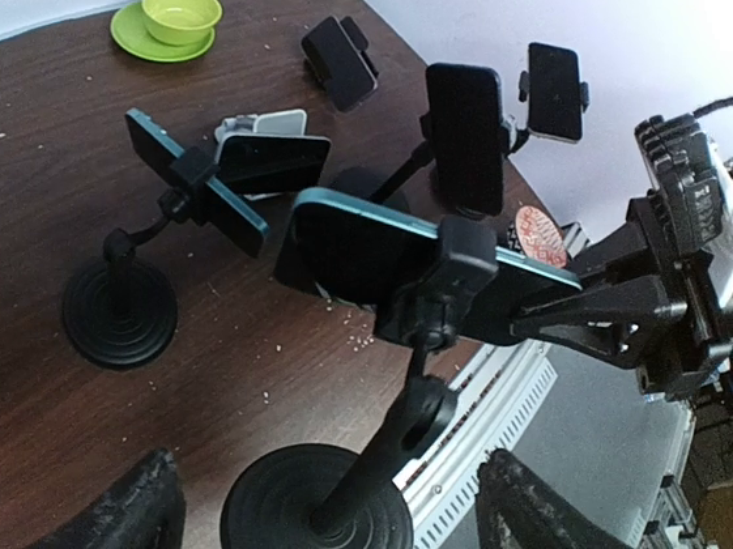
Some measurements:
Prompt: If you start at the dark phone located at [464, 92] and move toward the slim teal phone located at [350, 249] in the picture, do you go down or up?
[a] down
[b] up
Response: a

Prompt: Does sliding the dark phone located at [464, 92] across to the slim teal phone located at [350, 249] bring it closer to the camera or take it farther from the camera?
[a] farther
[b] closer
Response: b

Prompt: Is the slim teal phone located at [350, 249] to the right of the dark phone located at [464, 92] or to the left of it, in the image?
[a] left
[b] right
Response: a

